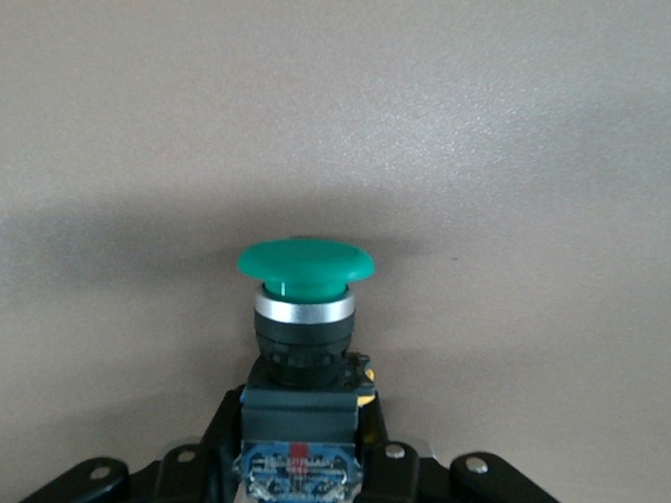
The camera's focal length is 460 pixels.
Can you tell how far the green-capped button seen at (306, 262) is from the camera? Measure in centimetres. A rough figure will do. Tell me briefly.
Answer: Approximately 13 cm.
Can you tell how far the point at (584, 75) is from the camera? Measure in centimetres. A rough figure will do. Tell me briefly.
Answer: Approximately 15 cm.
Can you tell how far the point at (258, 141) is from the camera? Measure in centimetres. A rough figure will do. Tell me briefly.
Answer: Approximately 15 cm.
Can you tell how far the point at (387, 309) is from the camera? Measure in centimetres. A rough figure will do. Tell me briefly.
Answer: Approximately 16 cm.
